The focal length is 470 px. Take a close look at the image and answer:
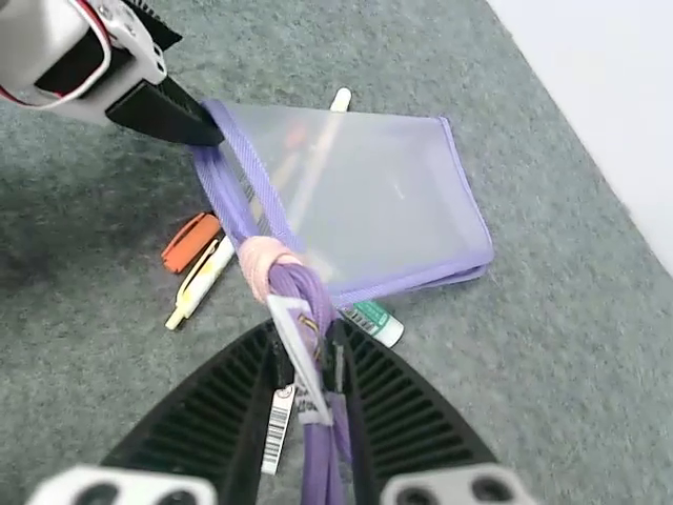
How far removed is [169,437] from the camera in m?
0.084

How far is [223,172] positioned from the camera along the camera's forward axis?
0.279 m

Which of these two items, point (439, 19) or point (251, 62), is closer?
point (251, 62)

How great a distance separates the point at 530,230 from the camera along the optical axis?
42.2 centimetres

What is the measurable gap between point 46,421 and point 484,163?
14.67 inches

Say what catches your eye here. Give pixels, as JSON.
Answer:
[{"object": "pink knot", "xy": [265, 258]}]

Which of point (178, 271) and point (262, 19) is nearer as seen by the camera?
point (178, 271)

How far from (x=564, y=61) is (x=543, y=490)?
0.393 metres

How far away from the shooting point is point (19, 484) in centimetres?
21.7

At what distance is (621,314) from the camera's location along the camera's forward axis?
43.5 centimetres

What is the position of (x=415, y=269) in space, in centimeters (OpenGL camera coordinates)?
(5.0, -1.2, -34.1)

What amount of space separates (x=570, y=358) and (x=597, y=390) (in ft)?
0.115

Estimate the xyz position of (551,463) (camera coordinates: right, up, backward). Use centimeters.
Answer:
(14.8, -15.2, -34.4)

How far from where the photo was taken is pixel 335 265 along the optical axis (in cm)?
31.2

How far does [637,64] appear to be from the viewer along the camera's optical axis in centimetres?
43.1

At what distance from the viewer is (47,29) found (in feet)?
0.535

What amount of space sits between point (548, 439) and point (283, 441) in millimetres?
202

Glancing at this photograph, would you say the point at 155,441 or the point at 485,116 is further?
the point at 485,116
